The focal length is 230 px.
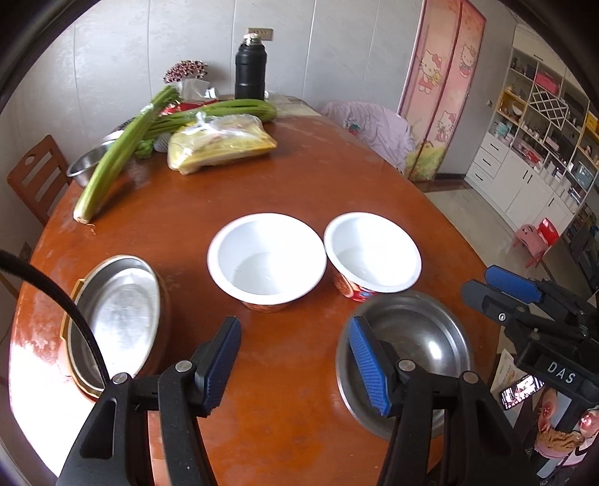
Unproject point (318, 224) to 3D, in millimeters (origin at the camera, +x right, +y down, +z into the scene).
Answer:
(30, -51, 319)

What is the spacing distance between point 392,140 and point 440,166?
4.399 feet

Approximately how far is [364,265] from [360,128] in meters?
1.186

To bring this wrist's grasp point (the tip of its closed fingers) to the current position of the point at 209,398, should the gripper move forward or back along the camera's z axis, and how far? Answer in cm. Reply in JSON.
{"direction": "back", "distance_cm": 6.6}

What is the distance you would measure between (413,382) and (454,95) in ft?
7.467

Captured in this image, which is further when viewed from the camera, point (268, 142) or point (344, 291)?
point (268, 142)

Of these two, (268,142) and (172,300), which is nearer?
(172,300)

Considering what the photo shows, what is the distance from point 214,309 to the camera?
225 mm

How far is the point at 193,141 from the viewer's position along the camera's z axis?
0.348m

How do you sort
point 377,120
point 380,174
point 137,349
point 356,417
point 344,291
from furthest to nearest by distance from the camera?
point 377,120
point 380,174
point 344,291
point 137,349
point 356,417

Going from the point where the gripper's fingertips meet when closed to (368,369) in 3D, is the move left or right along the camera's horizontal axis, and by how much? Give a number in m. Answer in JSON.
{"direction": "right", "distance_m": 0.029}

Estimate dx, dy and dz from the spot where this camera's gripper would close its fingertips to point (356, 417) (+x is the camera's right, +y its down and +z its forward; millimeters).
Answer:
(43, 79, 4)

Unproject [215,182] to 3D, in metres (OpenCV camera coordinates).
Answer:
(-0.143, -0.138, 0.368)

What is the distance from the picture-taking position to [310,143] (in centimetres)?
50.4

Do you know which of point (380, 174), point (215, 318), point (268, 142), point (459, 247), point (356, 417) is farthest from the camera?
point (380, 174)

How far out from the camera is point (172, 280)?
9.43 inches

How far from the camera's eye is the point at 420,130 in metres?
1.472

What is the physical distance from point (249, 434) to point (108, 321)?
0.176 meters

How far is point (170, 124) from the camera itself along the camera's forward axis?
16.23 inches

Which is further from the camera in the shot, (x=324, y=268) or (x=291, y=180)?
(x=291, y=180)

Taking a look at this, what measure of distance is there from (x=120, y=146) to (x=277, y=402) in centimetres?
49.3

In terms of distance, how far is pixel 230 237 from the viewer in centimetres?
22.4

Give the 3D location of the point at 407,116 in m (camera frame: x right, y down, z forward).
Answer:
(0.827, -1.085, 1.329)

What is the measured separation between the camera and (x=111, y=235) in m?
0.274

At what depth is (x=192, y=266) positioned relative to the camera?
255mm

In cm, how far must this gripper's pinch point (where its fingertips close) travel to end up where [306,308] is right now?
10.7

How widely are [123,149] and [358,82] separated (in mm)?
1314
